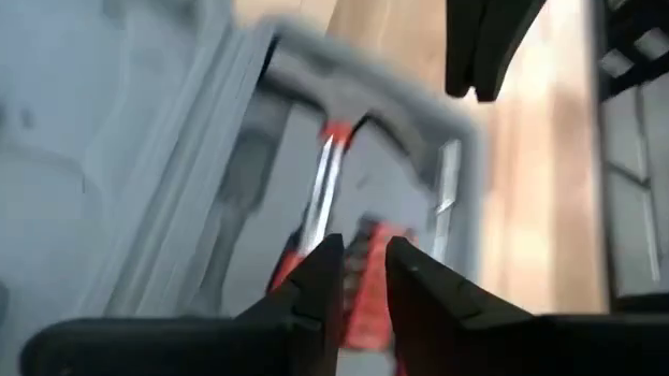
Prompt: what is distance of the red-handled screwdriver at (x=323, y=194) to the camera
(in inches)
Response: Around 5.2 in

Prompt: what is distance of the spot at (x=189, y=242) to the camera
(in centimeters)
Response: Around 11.2 cm

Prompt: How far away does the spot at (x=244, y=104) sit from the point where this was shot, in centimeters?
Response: Around 12.9 cm

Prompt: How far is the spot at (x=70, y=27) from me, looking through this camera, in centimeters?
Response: Around 11.8 cm

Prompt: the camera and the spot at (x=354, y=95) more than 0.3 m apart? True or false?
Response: False

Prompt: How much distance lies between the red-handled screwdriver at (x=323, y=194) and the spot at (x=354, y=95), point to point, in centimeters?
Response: Around 4.7 cm

